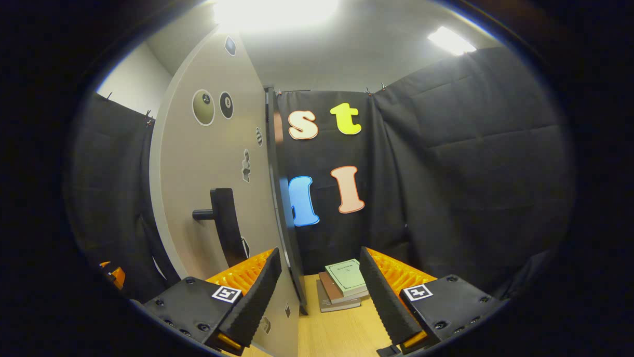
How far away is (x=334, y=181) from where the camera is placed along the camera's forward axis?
0.914 m

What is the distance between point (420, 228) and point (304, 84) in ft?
4.414

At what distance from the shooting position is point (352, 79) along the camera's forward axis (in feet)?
3.615

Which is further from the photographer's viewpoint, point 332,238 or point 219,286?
point 332,238

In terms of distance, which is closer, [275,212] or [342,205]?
[275,212]

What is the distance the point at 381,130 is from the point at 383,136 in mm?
56

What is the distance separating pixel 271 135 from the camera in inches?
15.79

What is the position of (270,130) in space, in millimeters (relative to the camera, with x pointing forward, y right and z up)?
(402, -120, 143)

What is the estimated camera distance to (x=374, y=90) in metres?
1.094

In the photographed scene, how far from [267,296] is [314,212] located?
2.593 ft

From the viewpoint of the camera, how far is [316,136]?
0.947 m

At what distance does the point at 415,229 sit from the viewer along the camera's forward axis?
752mm

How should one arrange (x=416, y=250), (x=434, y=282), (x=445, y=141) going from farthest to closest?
(x=416, y=250)
(x=445, y=141)
(x=434, y=282)

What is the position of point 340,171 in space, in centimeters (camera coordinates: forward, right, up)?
(92.9, 13.6, 4.4)

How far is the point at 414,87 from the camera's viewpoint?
692 mm

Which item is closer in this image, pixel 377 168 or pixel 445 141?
pixel 445 141

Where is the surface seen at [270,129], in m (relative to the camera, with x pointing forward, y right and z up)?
(0.403, -0.122, 0.146)

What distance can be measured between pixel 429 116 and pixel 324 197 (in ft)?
2.505

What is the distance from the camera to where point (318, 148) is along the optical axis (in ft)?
3.068

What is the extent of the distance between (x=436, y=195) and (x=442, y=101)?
0.543 metres

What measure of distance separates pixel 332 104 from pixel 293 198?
2.401 feet

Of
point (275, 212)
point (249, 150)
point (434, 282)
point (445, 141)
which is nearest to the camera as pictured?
point (434, 282)

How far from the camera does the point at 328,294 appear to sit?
492 millimetres
